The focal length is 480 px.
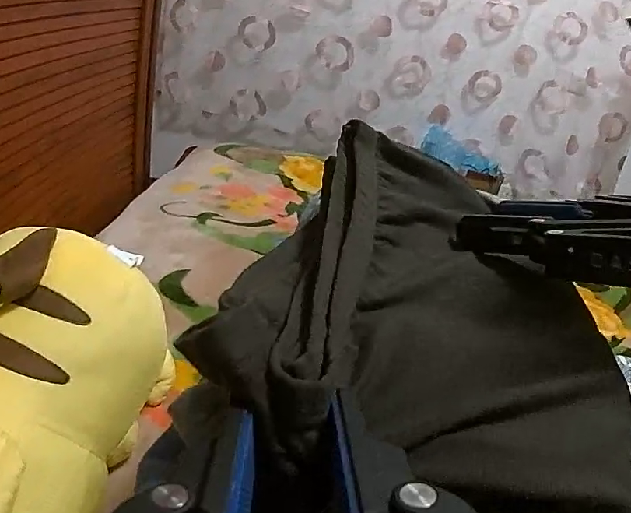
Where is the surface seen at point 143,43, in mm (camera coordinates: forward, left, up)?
(944, 377, 481)

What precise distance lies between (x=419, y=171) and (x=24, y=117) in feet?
2.024

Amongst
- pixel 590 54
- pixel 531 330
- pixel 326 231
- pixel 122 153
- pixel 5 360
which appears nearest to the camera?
pixel 531 330

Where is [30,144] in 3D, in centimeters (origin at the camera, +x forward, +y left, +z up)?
(63.1, 43.6, 17.9)

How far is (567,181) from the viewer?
1919 millimetres

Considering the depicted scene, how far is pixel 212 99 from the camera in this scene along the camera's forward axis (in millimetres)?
1943

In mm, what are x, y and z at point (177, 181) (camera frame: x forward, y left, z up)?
(1059, 314, 174)

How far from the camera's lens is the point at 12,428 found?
11.29 inches

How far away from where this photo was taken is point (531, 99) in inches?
71.12

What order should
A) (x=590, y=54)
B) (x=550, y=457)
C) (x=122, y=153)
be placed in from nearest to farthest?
(x=550, y=457) < (x=122, y=153) < (x=590, y=54)

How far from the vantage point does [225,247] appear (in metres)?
0.808

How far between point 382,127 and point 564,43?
88.6 centimetres

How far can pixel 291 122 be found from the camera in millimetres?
1973

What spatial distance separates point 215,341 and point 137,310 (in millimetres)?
366

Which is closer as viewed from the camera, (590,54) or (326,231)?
(326,231)

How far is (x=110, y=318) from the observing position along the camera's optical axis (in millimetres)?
407

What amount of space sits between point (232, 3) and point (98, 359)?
175.7 cm

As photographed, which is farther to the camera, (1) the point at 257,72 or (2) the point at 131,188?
(1) the point at 257,72

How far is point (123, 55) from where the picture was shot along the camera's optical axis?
2.868ft

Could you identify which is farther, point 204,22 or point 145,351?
point 204,22

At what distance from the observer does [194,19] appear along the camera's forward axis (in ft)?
5.812

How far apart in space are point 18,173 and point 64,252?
321 millimetres

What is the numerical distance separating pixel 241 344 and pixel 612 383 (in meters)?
0.120
